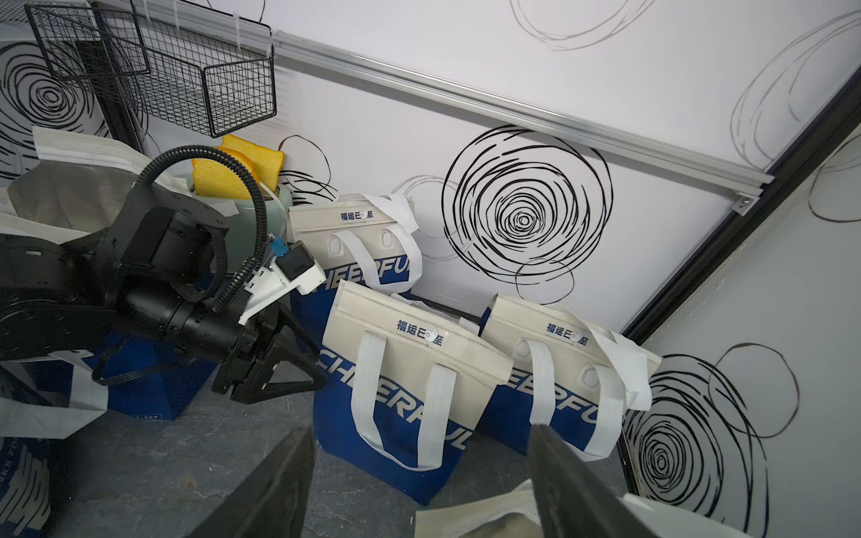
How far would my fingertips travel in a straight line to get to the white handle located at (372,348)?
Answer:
about 21.0 cm
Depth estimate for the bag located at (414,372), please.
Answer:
about 30.2 cm
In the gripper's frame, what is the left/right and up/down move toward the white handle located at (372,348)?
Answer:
left: 5.1 cm and down: 11.2 cm
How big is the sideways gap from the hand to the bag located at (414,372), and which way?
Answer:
left: 1.0 cm
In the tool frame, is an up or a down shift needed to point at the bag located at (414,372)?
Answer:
down
